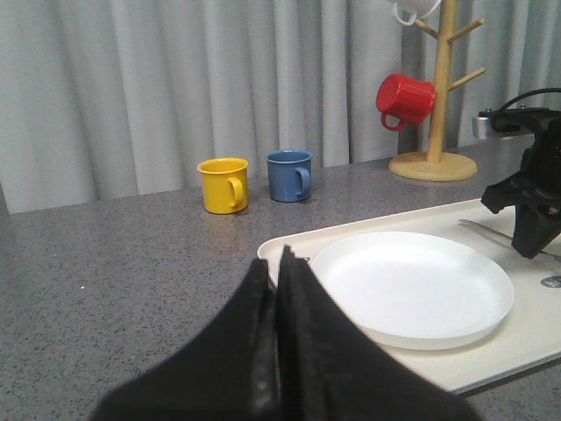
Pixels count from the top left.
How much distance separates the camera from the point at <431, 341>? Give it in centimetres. 33.8 cm
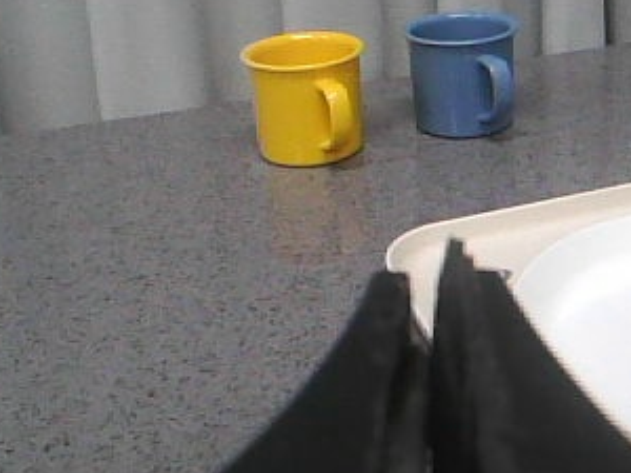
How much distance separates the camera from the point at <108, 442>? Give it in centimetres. 42.2 cm
